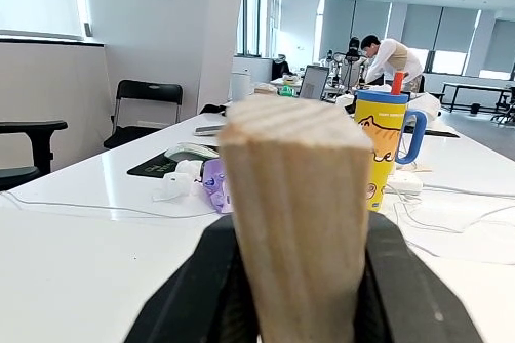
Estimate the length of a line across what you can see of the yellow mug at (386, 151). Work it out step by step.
Real size ≈ 19.5 cm
Endpoints: (381, 204), (393, 95)
Size in the image = √((393 − 381)² + (204 − 95)²) = 110 px
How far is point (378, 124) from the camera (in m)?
0.503
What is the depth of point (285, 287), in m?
0.064
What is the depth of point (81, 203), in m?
0.508
